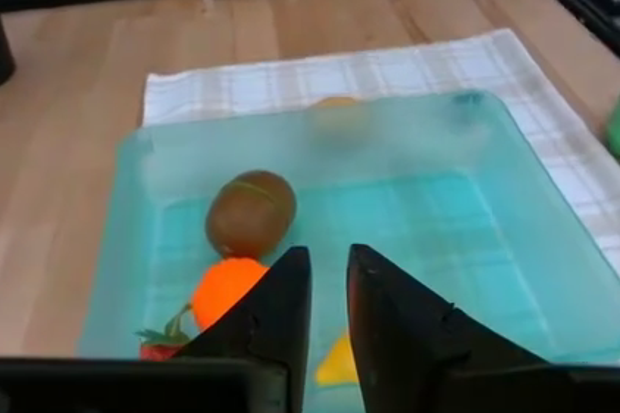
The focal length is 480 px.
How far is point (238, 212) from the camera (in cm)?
29.2
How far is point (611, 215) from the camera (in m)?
0.324
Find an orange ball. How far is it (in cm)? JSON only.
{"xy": [231, 277], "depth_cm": 26.7}
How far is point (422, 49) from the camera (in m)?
0.487
